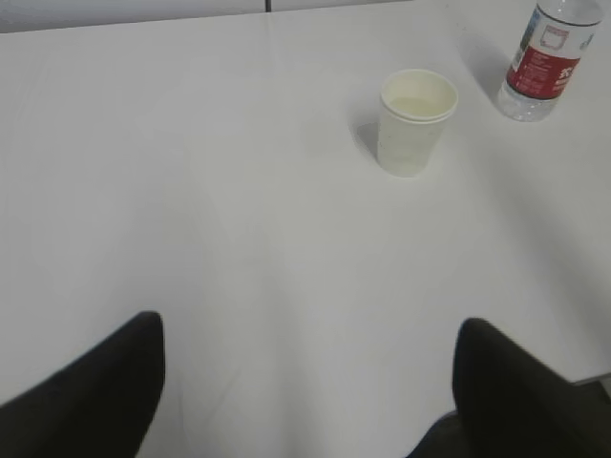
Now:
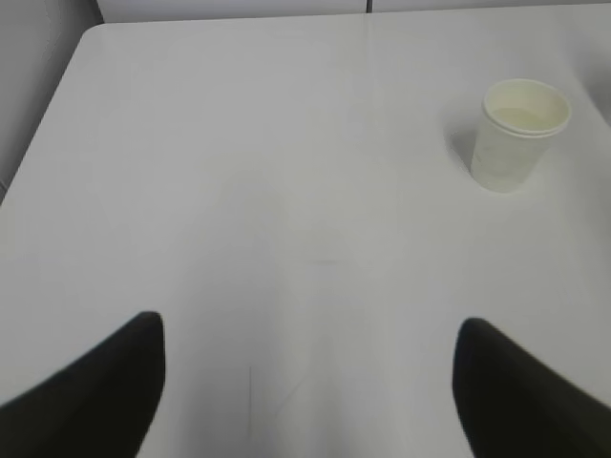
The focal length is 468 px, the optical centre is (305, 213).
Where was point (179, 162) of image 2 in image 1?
[84, 174]
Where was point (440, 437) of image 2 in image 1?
[369, 411]
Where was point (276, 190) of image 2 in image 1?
[191, 194]
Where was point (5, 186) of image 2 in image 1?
out of view
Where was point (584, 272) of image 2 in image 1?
[483, 242]
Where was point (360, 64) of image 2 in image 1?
[264, 62]
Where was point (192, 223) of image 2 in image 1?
[104, 236]
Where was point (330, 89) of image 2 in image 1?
[237, 88]
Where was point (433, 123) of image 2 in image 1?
[339, 116]
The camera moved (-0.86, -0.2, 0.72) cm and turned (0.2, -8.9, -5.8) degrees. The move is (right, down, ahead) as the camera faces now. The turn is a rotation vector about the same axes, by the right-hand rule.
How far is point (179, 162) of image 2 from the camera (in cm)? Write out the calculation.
In image 1: (84, 174)
Lens distortion: small
Corrected for the turn = (84, 174) rotated by (-0.2, 8.9, 5.8) degrees = (172, 160)
Parallax in x = 172 - 179 = -7 px, too small to triangulate
Depth by eye ≈ 48.7 cm
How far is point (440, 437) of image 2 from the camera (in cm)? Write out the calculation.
In image 1: (369, 411)
Lens distortion: small
Corrected for the turn = (369, 411) rotated by (-0.2, 8.9, 5.8) degrees = (424, 428)
Parallax in x = 424 - 440 = -16 px
Pixels from centre = 424 - 305 = 119 px
Depth = (focal length · move right - pixels from centre · move ahead) / parallax = (468 · (-0.86) - 119 · 0.72) / (-16) = (-402.48 - 85.68) / (-16) = -488.16 / (-16) = 30.5 cm
